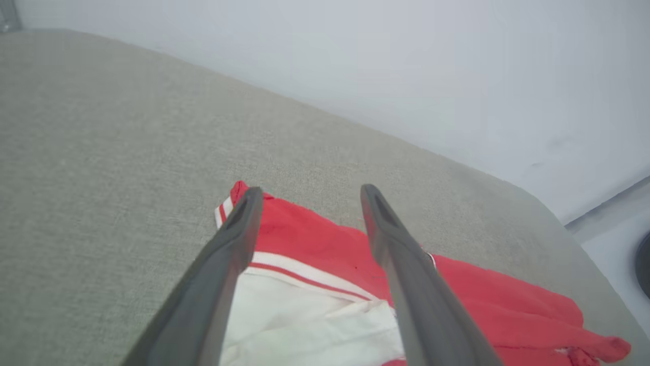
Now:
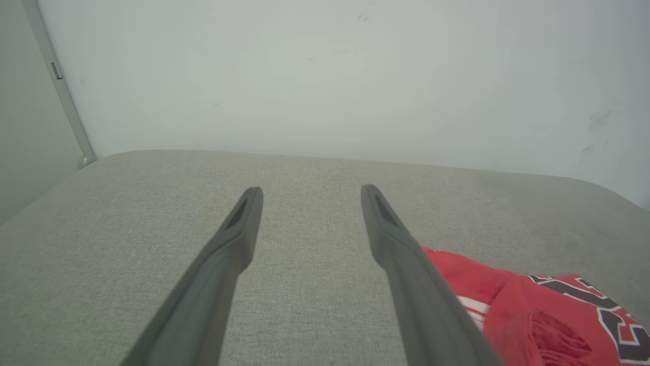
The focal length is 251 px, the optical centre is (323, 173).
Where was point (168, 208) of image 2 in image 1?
[117, 115]
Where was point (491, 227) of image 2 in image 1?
[455, 216]
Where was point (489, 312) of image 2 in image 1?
hidden
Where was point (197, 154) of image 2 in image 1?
[159, 57]
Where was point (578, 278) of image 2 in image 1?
[519, 278]
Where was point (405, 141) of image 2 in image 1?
[389, 111]
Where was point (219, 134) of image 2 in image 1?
[188, 42]
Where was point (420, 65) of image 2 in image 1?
[430, 35]
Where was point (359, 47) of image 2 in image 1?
out of view
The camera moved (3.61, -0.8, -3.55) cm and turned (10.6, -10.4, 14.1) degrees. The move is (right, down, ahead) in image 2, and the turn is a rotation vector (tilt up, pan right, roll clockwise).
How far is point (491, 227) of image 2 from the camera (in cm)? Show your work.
Same point in image 1: (455, 216)
Lens distortion: small
Corrected for the turn = (455, 216) rotated by (-10.6, 10.4, -14.1) degrees = (541, 228)
Shift in x = 541 - 491 = 50 px
Pixels from centre = 541 - 323 = 218 px
Depth = (focal length × move right - pixels from centre × move ahead) / shift = (251 × 3.61 - 218 × (-3.55)) / 50 = (906.11 - (-773.9)) / 50 = 1680.01 / 50 = 33.6 cm
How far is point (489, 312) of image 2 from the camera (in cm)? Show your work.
Same point in image 1: hidden, so can't triangulate
Depth ≈ 21.8 cm
